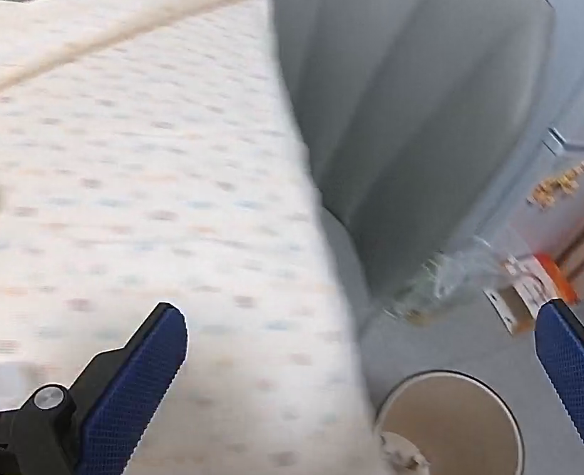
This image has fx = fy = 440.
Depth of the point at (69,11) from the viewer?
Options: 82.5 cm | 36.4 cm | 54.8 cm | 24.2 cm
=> 36.4 cm
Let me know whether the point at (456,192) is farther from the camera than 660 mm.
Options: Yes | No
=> No
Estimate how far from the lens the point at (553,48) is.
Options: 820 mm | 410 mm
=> 820 mm
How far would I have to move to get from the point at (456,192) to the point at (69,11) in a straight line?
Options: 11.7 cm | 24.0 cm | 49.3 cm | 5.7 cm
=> 49.3 cm
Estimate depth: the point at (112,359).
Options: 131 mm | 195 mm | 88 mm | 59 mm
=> 88 mm
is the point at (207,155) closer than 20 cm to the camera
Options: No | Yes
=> No
